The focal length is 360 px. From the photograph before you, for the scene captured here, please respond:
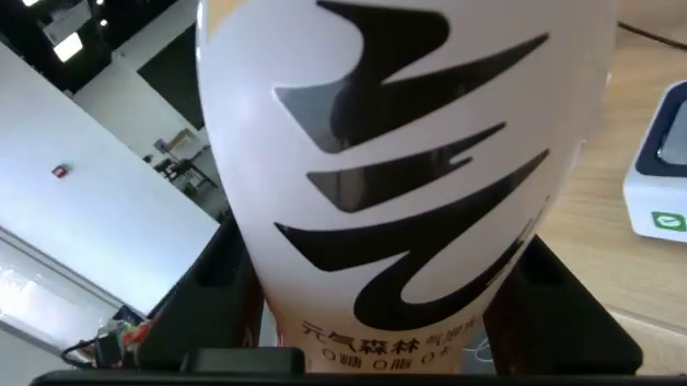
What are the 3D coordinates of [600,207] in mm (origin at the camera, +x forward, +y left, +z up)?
(333, -238, -13)

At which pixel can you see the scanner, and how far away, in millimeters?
(662, 172), 252 millimeters

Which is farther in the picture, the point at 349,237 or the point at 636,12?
the point at 636,12

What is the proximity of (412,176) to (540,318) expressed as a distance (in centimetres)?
4.5

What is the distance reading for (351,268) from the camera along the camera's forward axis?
0.216 ft

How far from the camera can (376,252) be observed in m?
0.063

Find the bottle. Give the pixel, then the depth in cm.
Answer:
[398, 195], 5.7 cm

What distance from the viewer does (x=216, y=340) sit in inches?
2.73

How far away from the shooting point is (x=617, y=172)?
34.5 cm

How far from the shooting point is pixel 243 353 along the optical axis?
0.063 m

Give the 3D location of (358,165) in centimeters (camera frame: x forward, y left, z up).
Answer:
(5.5, -0.2, 0.4)

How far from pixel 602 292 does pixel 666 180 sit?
0.320 ft

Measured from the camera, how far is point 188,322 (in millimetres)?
73

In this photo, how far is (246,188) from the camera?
0.211ft

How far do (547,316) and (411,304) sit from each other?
2.9 centimetres

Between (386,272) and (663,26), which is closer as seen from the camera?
(386,272)

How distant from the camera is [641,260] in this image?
282 millimetres

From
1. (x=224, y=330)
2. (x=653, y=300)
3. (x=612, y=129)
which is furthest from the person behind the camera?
(x=612, y=129)
